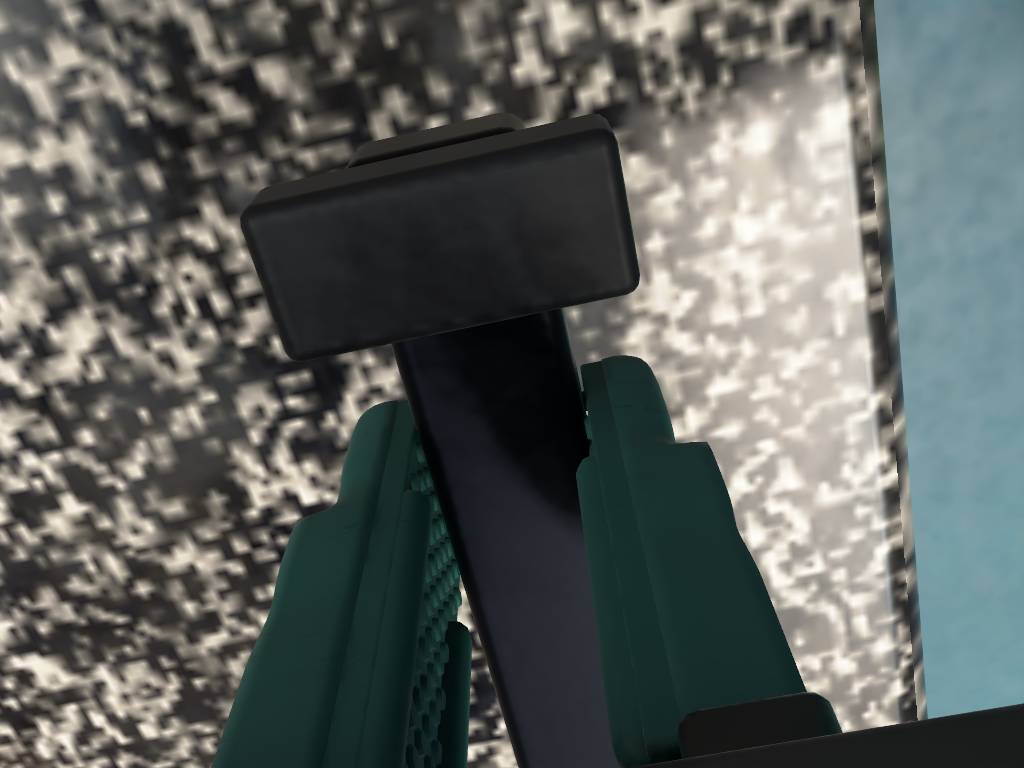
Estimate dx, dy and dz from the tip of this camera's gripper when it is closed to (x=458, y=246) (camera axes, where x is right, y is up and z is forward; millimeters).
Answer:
(-7, 27, -43)

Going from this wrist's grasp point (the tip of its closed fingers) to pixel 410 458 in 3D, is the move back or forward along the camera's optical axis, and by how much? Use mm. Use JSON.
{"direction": "back", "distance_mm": 22}

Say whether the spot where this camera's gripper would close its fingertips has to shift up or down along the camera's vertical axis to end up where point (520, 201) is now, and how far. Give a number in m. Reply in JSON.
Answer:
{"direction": "up", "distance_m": 0.032}

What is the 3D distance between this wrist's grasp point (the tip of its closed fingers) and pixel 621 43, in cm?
13.7

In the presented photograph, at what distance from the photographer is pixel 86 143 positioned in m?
0.255

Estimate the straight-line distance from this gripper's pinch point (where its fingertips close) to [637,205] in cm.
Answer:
13.0

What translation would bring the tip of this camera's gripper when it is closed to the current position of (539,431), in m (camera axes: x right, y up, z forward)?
(0.003, 0.005, -0.019)

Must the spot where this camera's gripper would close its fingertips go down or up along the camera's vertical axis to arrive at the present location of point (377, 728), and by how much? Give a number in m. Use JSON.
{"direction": "down", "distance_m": 0.020}

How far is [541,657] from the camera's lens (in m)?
0.152

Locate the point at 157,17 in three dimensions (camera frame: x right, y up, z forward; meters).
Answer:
(-0.089, 0.092, 0.241)

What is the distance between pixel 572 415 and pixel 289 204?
1.92 inches

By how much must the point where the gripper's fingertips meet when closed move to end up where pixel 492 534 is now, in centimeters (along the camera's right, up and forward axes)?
(-0.4, -1.1, -1.1)

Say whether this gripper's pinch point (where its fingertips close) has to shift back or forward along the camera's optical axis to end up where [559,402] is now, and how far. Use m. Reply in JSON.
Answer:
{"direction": "back", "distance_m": 0.021}

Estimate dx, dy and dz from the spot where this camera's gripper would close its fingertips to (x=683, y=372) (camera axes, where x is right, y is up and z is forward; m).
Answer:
(0.050, 0.015, 0.133)

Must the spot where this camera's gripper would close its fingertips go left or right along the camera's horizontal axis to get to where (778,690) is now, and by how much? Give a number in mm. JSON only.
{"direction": "right", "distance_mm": 21}

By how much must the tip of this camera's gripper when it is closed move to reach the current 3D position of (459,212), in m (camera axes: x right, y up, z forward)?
(-0.007, 0.031, -0.045)

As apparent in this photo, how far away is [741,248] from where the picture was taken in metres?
0.269

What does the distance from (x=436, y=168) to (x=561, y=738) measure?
0.328 feet

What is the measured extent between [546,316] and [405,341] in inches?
0.75

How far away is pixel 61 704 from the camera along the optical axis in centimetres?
34.1
